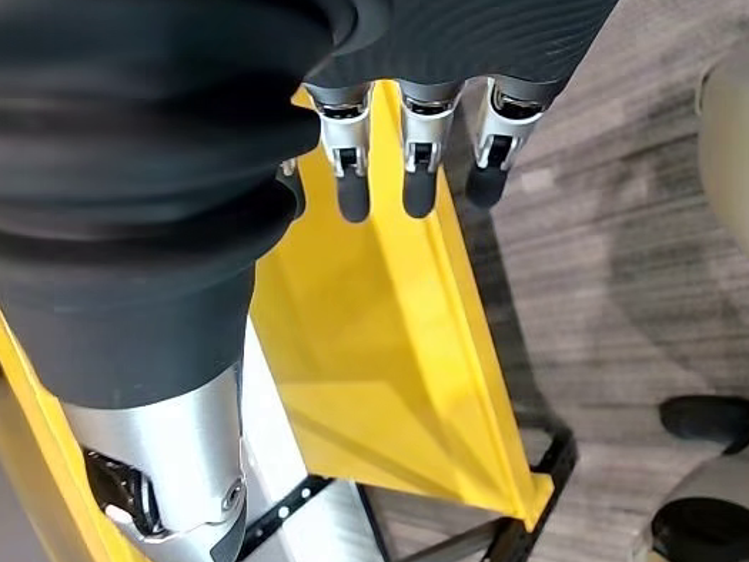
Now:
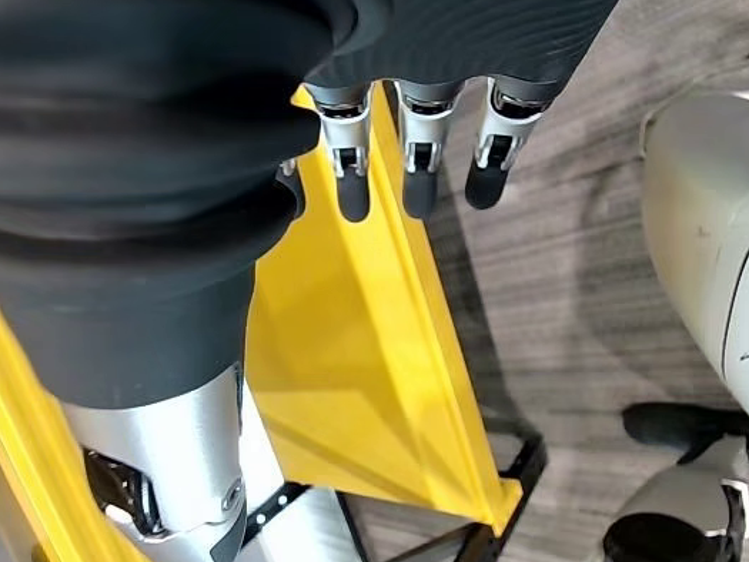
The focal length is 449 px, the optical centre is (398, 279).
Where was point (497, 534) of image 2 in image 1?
[529, 528]
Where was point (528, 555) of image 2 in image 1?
[557, 555]
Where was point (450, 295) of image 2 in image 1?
[476, 286]
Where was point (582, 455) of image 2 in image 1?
[615, 451]
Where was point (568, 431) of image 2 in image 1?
[600, 426]
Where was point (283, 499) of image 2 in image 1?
[306, 492]
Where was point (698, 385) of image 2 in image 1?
[742, 377]
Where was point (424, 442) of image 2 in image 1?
[453, 434]
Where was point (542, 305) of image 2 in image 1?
[574, 295]
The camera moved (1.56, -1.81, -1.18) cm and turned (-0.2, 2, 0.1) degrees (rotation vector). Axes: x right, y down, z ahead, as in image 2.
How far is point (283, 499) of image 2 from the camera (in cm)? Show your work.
In image 1: (306, 492)
Lens distortion: small
Without the rotation = (306, 492) rotated by (0.2, -2, -0.1) degrees = (290, 492)
Disparity in x = 290 - 283 = 7 px, too small to triangulate
Estimated depth: about 82.0 cm
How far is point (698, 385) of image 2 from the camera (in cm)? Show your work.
In image 1: (742, 377)
Lens distortion: small
Without the rotation = (742, 377) rotated by (0.2, -2, -0.1) degrees = (718, 372)
Disparity in x = 718 - 698 = 20 px
Pixels from centre = 718 - 398 = 320 px
Depth = (focal length * move right - pixels from centre * move ahead) / disparity = (449 * 1.56 - 320 * (-1.18)) / 20 = (700.44 - (-377.6)) / 20 = 1078.04 / 20 = 53.9 cm
